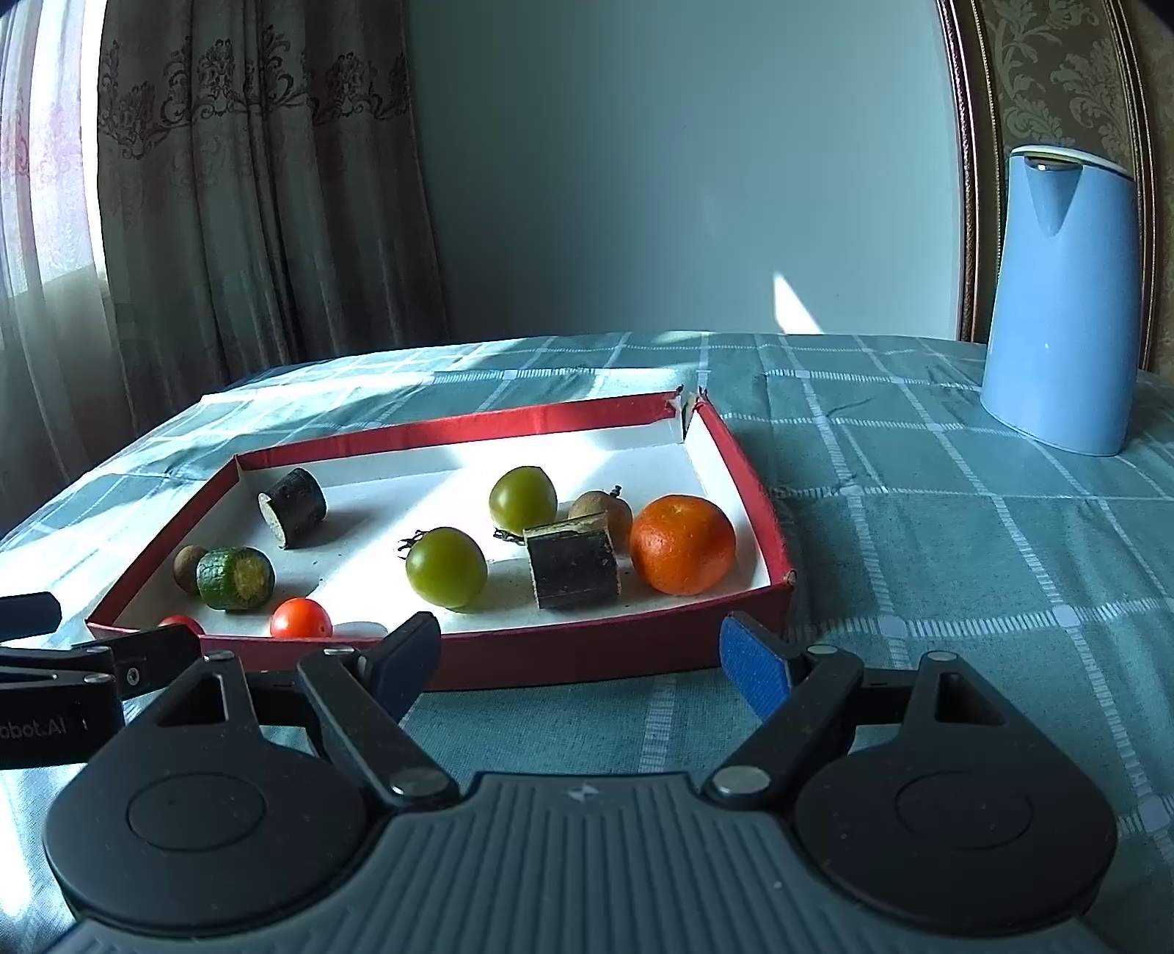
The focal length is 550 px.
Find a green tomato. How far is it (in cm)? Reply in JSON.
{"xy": [446, 568], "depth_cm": 21.9}
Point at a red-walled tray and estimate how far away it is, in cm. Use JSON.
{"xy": [389, 481], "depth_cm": 34.3}
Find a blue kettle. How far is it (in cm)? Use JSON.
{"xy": [1033, 369], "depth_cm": 30.8}
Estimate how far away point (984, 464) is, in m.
0.291
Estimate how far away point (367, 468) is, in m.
0.344
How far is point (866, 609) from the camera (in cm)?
20.1
